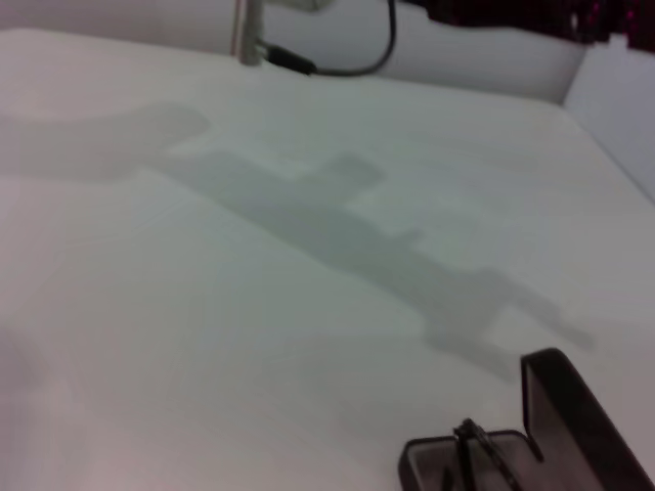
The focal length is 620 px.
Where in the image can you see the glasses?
[468,429]

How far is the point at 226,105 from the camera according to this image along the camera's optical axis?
1.803 feet

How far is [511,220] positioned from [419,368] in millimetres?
196

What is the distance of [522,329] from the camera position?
0.39m

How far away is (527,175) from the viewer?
56.4cm

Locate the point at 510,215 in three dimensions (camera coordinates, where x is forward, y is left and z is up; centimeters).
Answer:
(50.1, -14.2, 2.6)

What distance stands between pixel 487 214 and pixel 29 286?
0.33 m

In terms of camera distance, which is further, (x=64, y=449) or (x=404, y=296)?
(x=404, y=296)

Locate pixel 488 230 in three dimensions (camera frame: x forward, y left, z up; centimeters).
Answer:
(47.6, -11.8, 1.3)

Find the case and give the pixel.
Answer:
[557, 415]

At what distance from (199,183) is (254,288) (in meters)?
0.12

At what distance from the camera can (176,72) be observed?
1.902 feet

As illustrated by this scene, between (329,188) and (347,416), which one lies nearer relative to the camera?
(347,416)

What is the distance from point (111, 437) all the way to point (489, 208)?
1.109ft

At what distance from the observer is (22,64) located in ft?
1.73

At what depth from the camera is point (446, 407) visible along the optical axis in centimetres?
33.0

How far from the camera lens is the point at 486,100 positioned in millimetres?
685

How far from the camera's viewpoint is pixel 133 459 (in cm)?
27.5

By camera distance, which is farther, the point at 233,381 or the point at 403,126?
the point at 403,126
